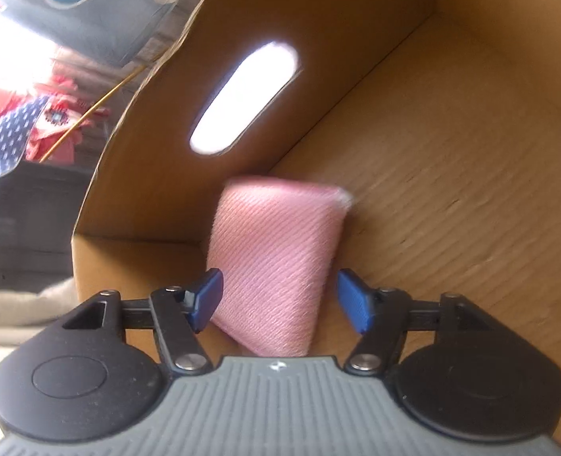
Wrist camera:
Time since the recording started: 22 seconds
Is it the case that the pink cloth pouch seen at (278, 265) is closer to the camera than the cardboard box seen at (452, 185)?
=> no
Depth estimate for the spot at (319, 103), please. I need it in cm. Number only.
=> 16.6
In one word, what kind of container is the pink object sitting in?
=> Box
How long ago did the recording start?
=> The recording started 22 seconds ago.
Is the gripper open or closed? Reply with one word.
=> Open
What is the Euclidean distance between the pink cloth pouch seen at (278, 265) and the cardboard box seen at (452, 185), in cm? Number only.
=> 9.9
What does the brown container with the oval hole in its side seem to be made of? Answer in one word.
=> Cardboard
